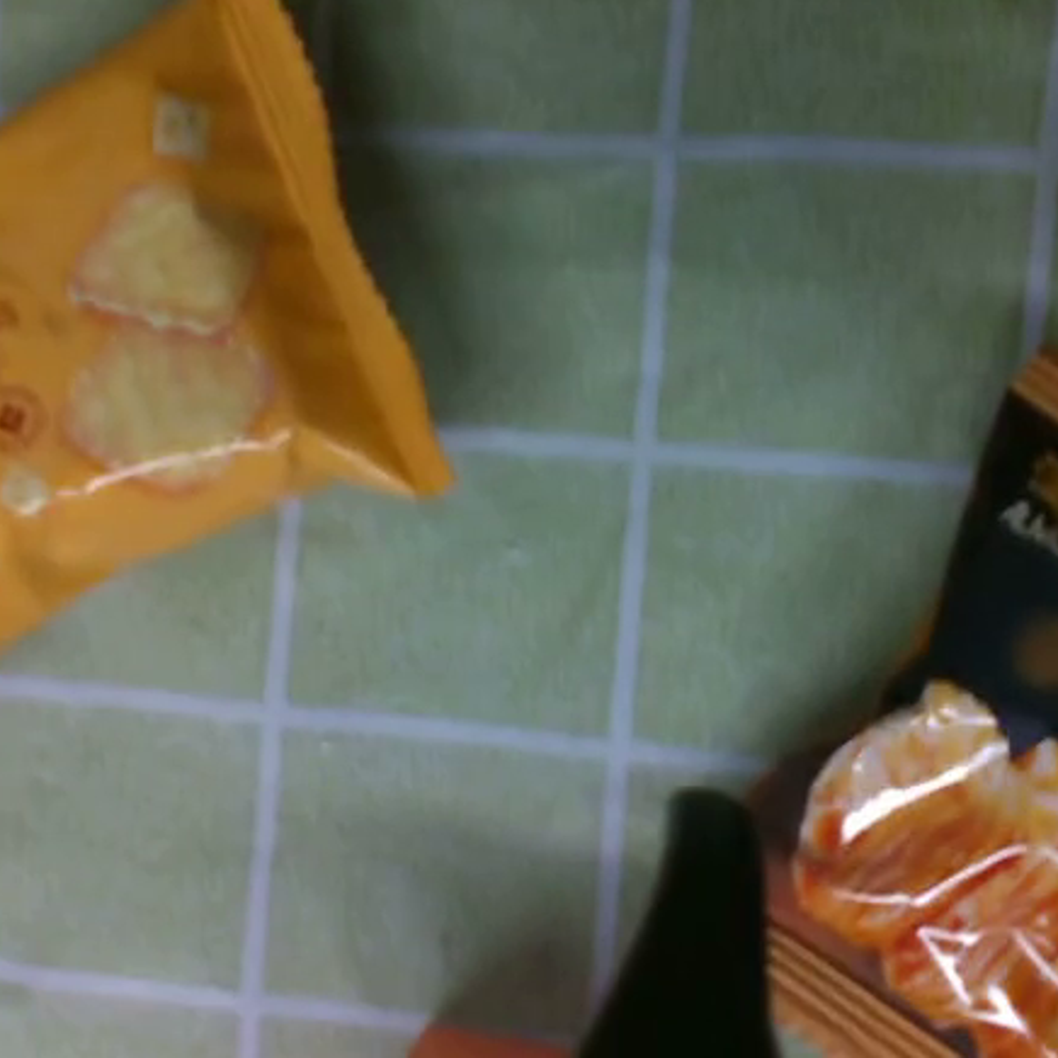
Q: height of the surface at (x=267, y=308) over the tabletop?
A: Approx. 2.1 cm
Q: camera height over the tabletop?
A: Approx. 19.3 cm
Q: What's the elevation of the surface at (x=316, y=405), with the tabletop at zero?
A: Approx. 2.0 cm
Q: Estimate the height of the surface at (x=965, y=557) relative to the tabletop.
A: Approx. 1.5 cm
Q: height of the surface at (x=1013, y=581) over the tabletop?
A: Approx. 1.8 cm
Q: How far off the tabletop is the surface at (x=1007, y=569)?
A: Approx. 1.7 cm
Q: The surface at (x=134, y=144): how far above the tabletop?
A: Approx. 2.2 cm
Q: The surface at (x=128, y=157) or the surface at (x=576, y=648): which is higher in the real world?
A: The surface at (x=128, y=157)
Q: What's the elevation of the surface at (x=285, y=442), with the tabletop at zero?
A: Approx. 2.0 cm
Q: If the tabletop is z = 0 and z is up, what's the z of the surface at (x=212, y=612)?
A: Approx. 0.0 cm
